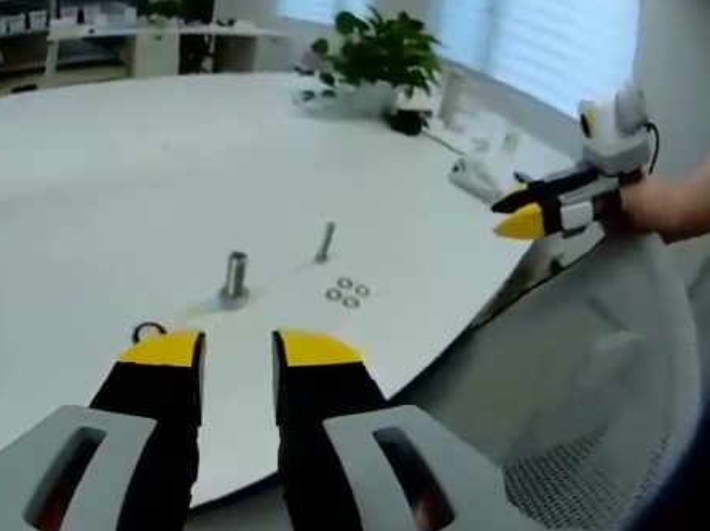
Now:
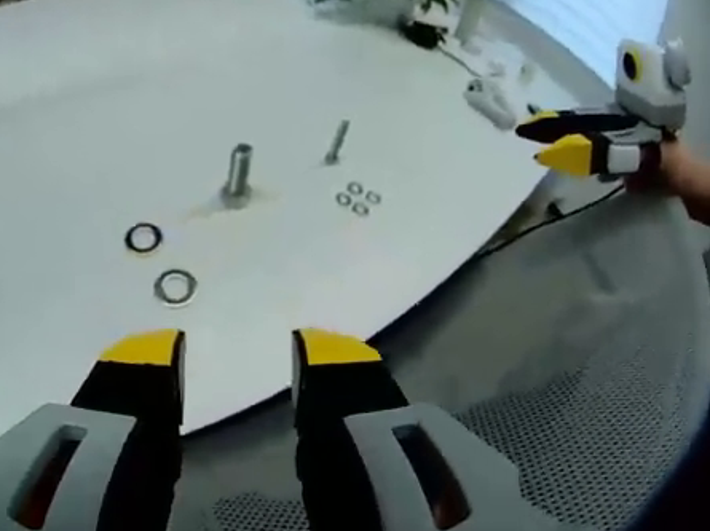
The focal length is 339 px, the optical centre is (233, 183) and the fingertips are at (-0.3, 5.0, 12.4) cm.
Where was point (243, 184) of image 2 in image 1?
[240, 286]
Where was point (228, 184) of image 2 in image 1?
[226, 286]
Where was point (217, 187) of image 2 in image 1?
[216, 288]
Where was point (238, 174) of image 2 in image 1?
[235, 278]
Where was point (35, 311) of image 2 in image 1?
[45, 394]
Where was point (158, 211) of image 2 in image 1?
[161, 309]
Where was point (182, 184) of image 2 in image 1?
[180, 281]
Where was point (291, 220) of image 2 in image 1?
[285, 317]
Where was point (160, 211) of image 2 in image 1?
[162, 309]
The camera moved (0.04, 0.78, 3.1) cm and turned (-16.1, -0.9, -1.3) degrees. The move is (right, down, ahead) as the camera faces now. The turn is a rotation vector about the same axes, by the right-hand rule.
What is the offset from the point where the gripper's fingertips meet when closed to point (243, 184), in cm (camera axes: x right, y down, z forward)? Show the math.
Same point in image 1: (240, 286)
Lens distortion: small
Without the rotation = (240, 286) rotated by (16.1, 0.9, 1.3) degrees = (244, 188)
Parallax in y = 188 − 184 = 4 px, too small to triangulate
Depth by eye ≈ 32.8 cm
Right of the camera = (x − centre x) × depth / focal length = (243 − 233) × 32.8 / 339 = 1.0 cm
Down from the camera = (y − centre y) × depth / focal length = (184 − 183) × 32.8 / 339 = 0.1 cm
Offset = (right, down, depth) − fingertips = (1.0, 0.1, 32.8) − (-0.3, 5.0, 12.4) = (1.3, -4.9, 20.4) cm
Would closing now pinch that exact spot? no
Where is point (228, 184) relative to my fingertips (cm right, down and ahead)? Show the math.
Same point in image 1: (226, 286)
Lens distortion: small
Without the rotation = (226, 286) rotated by (16.1, 0.9, 1.3) degrees = (230, 188)
Parallax in y = 188 − 184 = 4 px, too small to triangulate
Depth by eye ≈ 33.6 cm
Right of the camera = (x − centre x) × depth / focal length = (228 − 233) × 33.6 / 339 = -0.5 cm
Down from the camera = (y − centre y) × depth / focal length = (184 − 183) × 33.6 / 339 = 0.1 cm
Offset = (right, down, depth) − fingertips = (-0.5, 0.1, 33.6) − (-0.3, 5.0, 12.4) = (-0.2, -4.9, 21.2) cm
Would closing now pinch that exact spot? no
